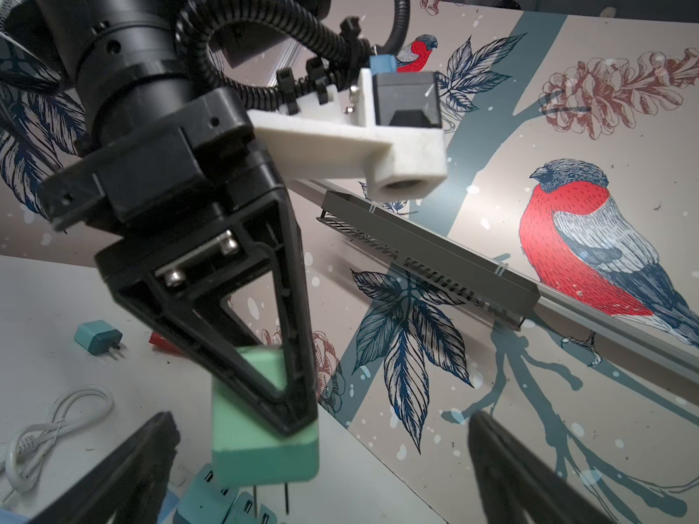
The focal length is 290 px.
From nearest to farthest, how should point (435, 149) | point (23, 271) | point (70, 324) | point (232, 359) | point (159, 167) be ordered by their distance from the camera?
point (159, 167), point (232, 359), point (435, 149), point (70, 324), point (23, 271)

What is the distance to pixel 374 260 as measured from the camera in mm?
714

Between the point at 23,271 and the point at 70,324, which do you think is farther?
the point at 23,271

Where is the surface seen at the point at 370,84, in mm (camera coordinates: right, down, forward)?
(8, -70, 124)

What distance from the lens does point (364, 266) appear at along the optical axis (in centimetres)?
72.0

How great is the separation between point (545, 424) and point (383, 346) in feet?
1.005

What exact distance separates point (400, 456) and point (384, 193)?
630 mm

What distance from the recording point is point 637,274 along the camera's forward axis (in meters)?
0.550

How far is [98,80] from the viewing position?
0.328 ft

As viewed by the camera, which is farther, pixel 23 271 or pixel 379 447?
pixel 379 447

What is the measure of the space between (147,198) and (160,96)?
0.166 ft

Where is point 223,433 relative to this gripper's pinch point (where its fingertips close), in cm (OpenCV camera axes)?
(-3.7, 1.1, 1.3)

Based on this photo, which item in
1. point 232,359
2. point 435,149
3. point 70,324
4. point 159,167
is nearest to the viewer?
point 159,167

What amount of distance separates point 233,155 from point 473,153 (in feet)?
2.266

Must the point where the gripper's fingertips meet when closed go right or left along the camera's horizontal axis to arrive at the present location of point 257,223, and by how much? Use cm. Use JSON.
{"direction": "left", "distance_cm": 2.2}

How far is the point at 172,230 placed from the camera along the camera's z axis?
0.089m

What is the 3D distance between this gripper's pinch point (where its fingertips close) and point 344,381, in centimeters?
62.7

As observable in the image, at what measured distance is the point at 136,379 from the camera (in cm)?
40.5

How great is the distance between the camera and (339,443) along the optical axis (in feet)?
1.840

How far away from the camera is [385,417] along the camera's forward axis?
64.5 centimetres

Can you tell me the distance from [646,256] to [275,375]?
688 millimetres

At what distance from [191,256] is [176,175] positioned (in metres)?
0.025

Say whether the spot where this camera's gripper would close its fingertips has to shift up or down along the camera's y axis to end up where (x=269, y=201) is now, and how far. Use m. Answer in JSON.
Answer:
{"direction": "up", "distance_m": 0.068}

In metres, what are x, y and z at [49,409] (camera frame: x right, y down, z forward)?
(-0.333, 0.154, 0.297)

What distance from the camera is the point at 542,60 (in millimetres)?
666

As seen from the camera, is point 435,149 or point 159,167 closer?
point 159,167

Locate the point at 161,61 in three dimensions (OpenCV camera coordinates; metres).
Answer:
(-0.073, -0.073, 0.106)
